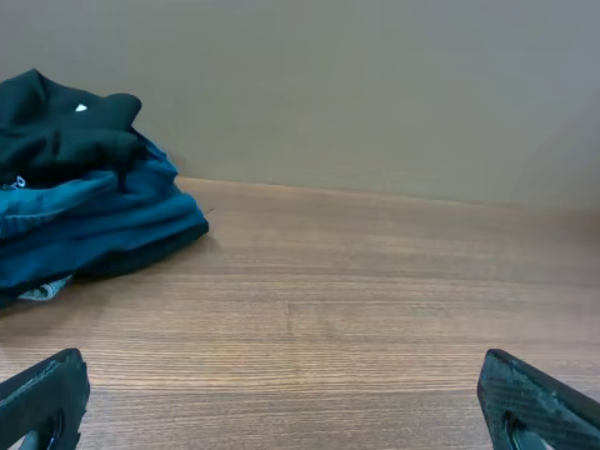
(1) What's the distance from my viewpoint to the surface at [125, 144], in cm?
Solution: 35.7
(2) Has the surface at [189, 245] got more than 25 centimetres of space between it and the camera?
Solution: yep
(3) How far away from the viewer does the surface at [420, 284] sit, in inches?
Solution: 17.9
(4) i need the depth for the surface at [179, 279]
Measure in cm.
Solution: 39.1
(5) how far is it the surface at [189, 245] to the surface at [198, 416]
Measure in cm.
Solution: 21.1
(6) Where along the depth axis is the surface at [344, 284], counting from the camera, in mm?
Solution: 432
